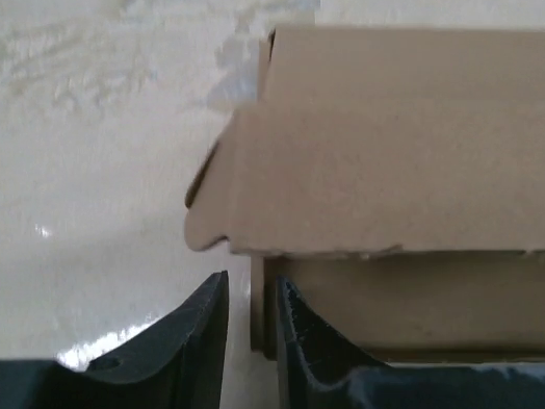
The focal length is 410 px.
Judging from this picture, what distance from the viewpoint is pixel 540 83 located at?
0.155 metres

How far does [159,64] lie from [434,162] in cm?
16.1

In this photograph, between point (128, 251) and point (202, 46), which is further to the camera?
point (202, 46)

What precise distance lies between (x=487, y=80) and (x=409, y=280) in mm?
84

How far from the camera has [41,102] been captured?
20.5cm

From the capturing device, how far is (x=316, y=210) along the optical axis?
9.5 centimetres

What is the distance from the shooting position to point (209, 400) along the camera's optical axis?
0.112 metres

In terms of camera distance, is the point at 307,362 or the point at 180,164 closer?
the point at 307,362

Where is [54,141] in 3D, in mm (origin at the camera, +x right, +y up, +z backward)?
(-106, 31, -197)

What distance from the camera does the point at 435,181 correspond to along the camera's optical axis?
0.099m

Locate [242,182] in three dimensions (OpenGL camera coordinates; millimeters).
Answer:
(-7, 5, -99)

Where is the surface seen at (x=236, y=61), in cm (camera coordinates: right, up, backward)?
(-1.9, 7.4, -21.2)

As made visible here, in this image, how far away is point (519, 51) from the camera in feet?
0.541

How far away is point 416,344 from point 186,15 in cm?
20.1

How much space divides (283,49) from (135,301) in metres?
0.120

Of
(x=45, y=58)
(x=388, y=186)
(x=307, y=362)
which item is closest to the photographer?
(x=307, y=362)

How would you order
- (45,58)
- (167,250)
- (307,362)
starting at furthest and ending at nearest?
(45,58)
(167,250)
(307,362)

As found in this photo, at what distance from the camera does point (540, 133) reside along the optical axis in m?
0.105

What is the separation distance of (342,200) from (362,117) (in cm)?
2.5

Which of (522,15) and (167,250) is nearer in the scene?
(167,250)

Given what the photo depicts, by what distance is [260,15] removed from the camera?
0.731 feet

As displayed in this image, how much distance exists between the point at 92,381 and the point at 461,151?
0.096 metres

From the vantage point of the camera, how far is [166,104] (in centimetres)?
20.3
